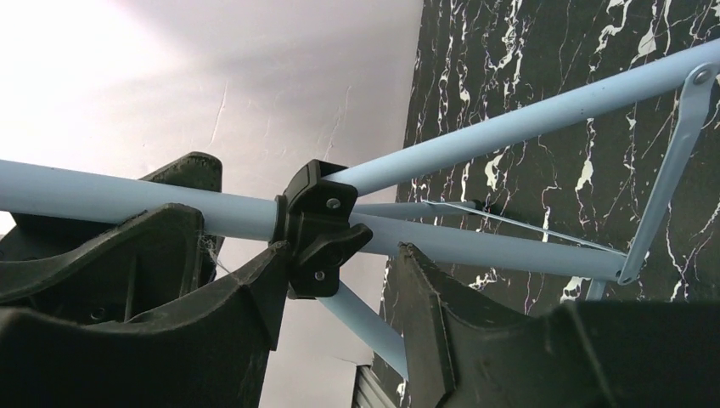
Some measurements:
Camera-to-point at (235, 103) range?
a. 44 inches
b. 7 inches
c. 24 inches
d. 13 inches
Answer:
c.
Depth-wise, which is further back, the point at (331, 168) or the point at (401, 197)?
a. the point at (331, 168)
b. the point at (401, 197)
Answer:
b.
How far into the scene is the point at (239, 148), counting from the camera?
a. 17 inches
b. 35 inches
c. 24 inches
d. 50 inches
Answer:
c.
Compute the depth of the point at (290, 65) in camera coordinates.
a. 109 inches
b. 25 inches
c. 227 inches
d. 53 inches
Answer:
b.
